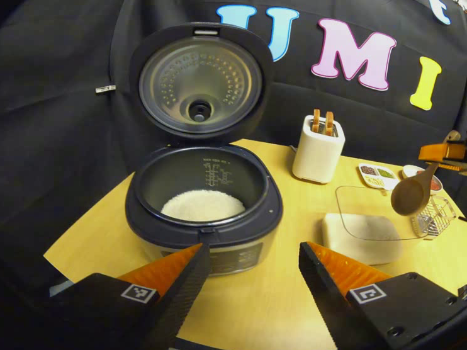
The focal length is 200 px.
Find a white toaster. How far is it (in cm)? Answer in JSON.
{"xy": [318, 148], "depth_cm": 52.2}
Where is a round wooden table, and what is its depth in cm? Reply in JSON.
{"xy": [262, 303], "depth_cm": 23.8}
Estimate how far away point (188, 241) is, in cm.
20.0
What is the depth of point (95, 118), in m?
0.677
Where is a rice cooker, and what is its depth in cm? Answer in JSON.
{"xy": [206, 207], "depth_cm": 37.1}
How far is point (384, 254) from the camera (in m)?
0.296
